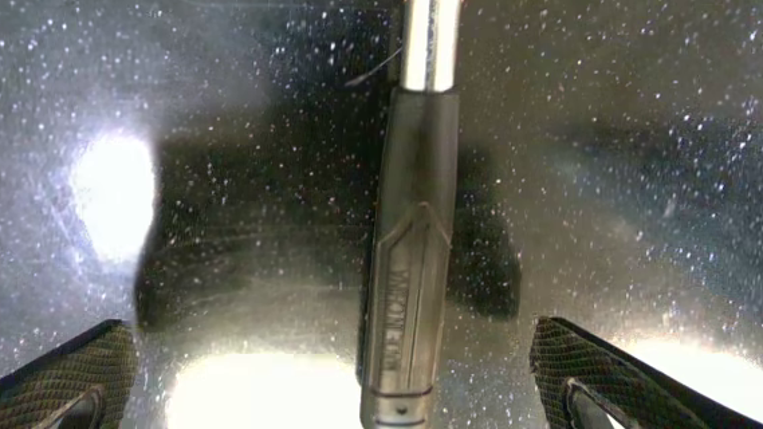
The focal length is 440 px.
> Say whether I should move up or down, in my camera's view, to point at the hammer @ column 411, row 241.
Up.
> Before grasping the hammer @ column 411, row 241, should you move the gripper right?
Yes.
